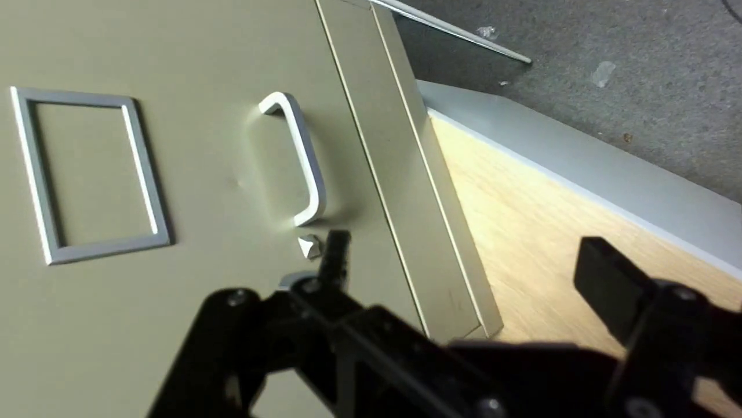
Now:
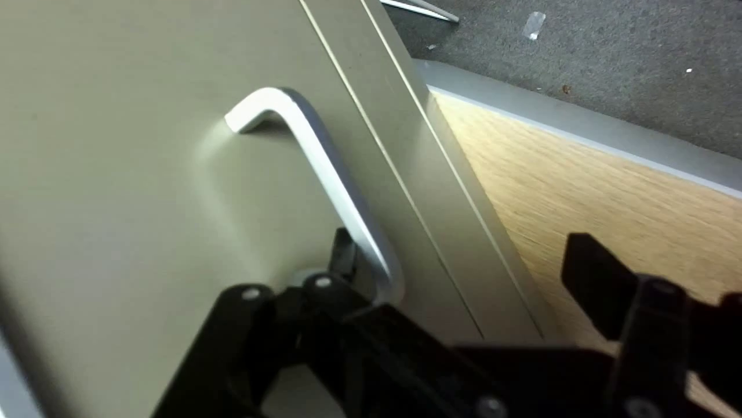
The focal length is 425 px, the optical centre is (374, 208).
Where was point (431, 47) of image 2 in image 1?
[503, 84]
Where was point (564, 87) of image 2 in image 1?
[626, 135]
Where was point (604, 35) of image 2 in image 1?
[672, 90]
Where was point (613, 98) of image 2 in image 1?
[674, 152]
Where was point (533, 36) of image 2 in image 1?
[601, 83]
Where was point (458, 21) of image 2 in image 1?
[530, 62]
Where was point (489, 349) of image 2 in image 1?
on the gripper
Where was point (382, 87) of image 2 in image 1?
[381, 109]
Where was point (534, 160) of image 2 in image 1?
[493, 176]
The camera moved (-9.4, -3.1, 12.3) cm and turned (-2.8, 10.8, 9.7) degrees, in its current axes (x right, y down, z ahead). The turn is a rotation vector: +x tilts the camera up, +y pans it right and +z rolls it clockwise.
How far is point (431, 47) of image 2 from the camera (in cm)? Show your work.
Same point in image 1: (503, 84)
Lens distortion: small
Without the rotation = (503, 84) rotated by (2.8, -10.8, -9.7) degrees = (397, 53)
Shift in x = 397 - 431 = -34 px
Pixels from centre = 397 - 374 = 23 px
Depth = (focal length * move right - pixels from centre * move ahead) / shift = (425 * (-9.4) - 23 * 12.3) / (-34) = (-3995 - 282.9) / (-34) = -4277.9 / (-34) = 125.8 cm
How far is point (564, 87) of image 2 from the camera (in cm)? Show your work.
Same point in image 1: (626, 135)
Lens distortion: small
Without the rotation = (626, 135) rotated by (2.8, -10.8, -9.7) degrees = (514, 88)
Shift in x = 514 - 564 = -50 px
Pixels from centre = 514 - 374 = 140 px
Depth = (focal length * move right - pixels from centre * move ahead) / shift = (425 * (-9.4) - 140 * 12.3) / (-50) = (-3995 - 1722) / (-50) = -5717 / (-50) = 114.3 cm
